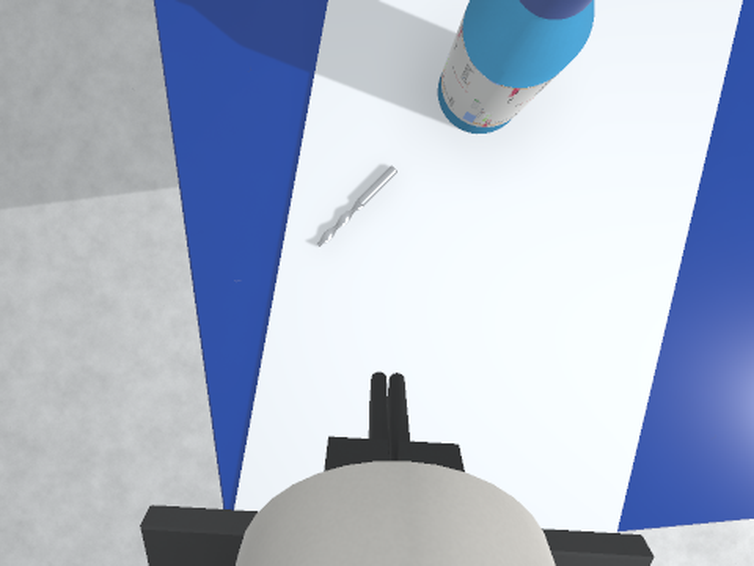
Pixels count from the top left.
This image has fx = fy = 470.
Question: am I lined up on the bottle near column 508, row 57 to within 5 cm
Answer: No

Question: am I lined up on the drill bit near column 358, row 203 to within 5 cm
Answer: Yes

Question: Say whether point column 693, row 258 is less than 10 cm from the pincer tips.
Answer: No

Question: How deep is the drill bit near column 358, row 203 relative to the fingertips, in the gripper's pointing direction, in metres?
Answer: Something like 0.143 m.

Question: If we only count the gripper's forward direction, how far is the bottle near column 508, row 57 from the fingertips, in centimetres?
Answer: 7.8 cm along the approach axis.

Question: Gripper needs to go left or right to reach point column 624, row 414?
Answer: right

